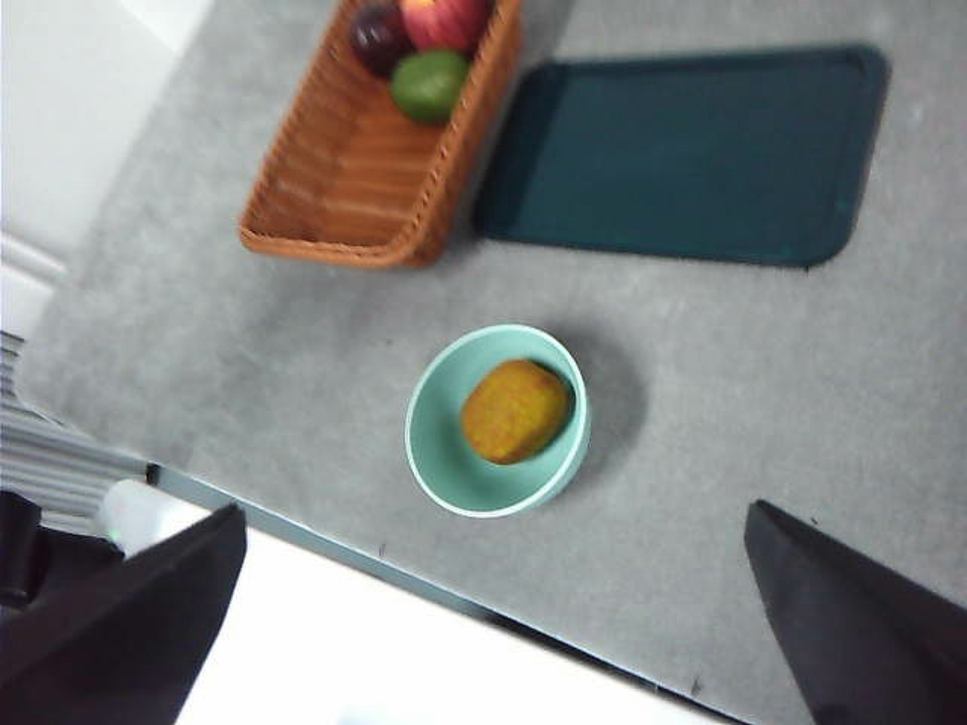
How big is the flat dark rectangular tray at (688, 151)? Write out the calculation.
Actual size ≈ 27.1 cm
Opposite edges: (502, 128), (869, 159)
Size in the image = √((869 − 502)² + (159 − 128)²) = 368 px
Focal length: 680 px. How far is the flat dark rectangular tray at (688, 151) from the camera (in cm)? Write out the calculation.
Depth = focal length × actual size / size in the image = 680 × 27.1 / 368 = 50.1 cm
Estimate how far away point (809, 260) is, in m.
0.409
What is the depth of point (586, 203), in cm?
49.6
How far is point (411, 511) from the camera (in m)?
0.476
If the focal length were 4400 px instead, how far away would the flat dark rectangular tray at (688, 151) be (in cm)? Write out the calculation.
Depth = focal length × actual size / size in the image = 4400 × 27.1 / 368 = 324.0 cm
